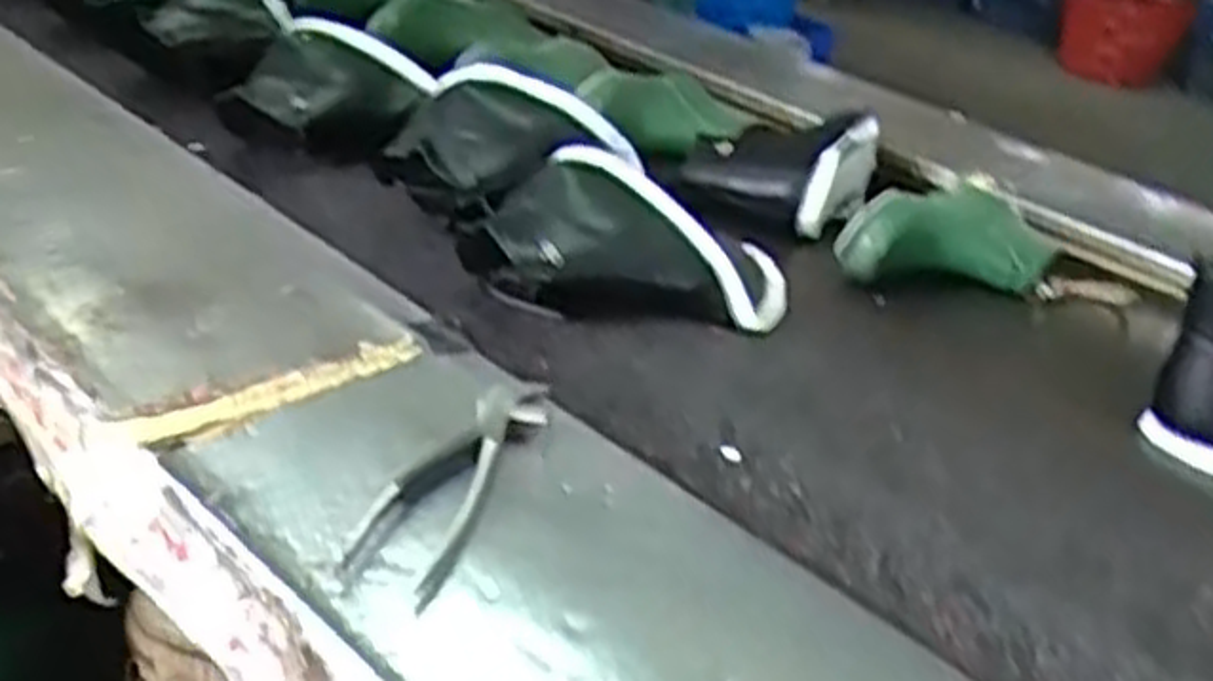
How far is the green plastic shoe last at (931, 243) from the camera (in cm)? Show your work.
Edges: (837, 236), (1057, 253)
Actual span ≈ 19.3 cm
Span in the image = sqrt((1057 - 837)^2 + (253 - 236)^2) = 221 px
Focal length ≈ 1250 px
Depth = focal length * actual span / span in the image = 1250 * 19.3 / 221 = 109.2 cm
